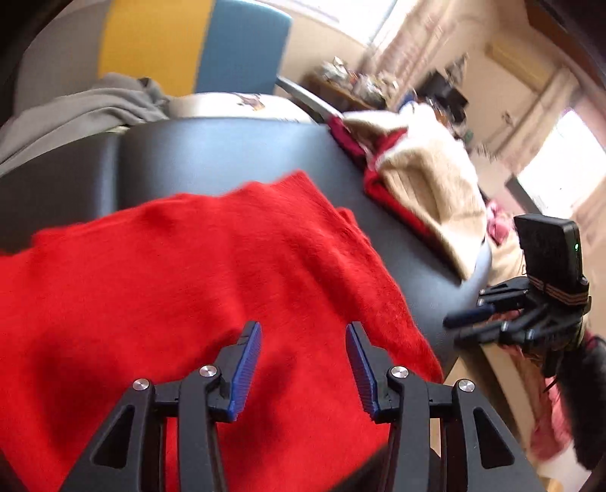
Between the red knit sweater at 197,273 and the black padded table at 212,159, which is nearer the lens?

red knit sweater

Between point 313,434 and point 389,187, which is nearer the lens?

point 313,434

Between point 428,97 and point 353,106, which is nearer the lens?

point 353,106

